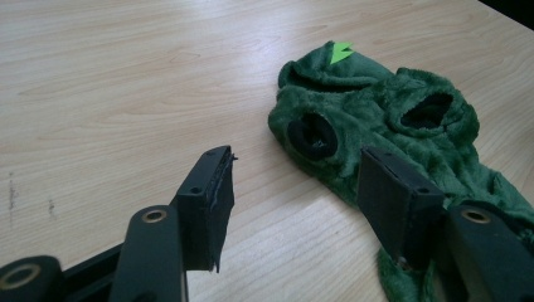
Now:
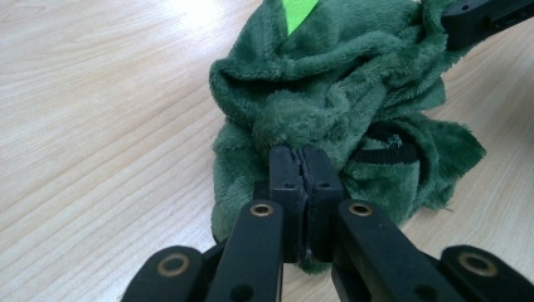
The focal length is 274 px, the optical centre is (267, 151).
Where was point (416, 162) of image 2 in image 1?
moved
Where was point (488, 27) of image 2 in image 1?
moved
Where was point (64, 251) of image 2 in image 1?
hidden
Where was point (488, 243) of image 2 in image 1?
out of view
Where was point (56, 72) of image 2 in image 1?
[205, 109]
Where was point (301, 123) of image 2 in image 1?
moved
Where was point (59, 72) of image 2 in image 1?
[208, 109]
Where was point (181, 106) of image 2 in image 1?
hidden
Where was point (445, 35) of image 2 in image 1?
moved
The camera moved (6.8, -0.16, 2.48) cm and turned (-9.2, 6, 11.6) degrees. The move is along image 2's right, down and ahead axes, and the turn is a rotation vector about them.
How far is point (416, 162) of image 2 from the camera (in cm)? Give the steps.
Match in image 1: it moved, so can't triangulate
Depth by eye ~ 14.7 cm
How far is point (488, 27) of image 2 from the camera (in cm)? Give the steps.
Match in image 1: it moved, so can't triangulate
Depth by eye ~ 13.1 cm
